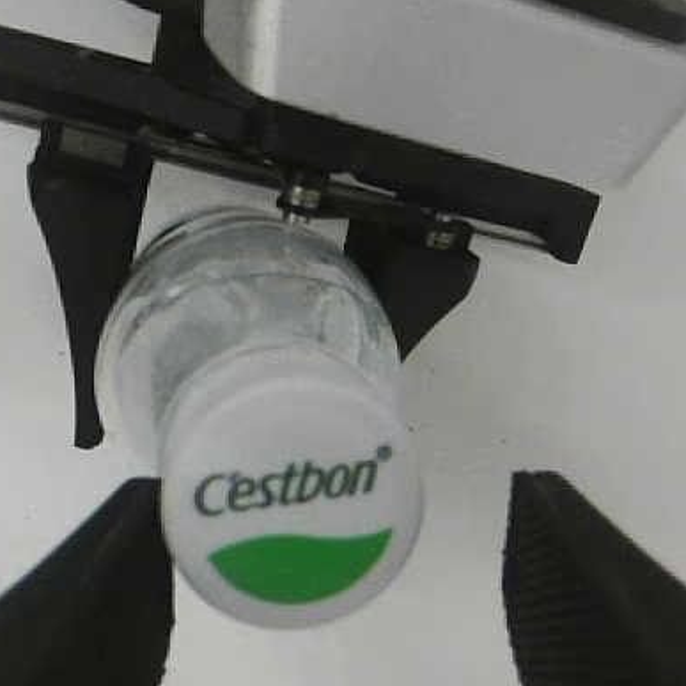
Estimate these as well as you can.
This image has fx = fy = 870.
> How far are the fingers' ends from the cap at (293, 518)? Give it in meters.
0.024
